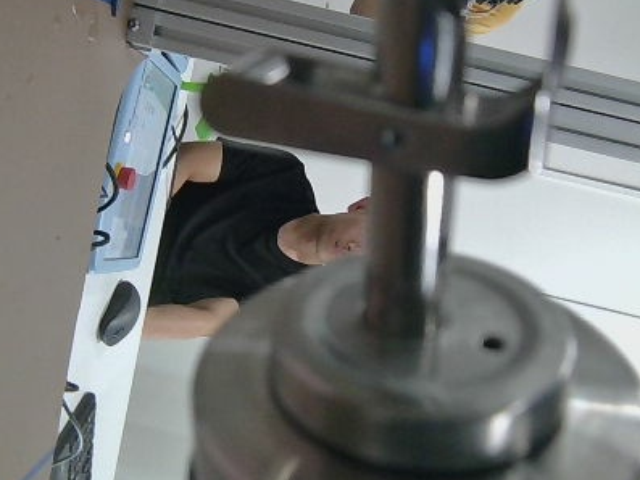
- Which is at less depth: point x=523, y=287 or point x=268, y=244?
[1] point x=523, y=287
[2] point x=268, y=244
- 1
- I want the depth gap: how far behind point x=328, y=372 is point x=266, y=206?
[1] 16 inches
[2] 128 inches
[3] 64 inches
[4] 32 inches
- 3
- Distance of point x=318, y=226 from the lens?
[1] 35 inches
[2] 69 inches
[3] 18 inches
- 2
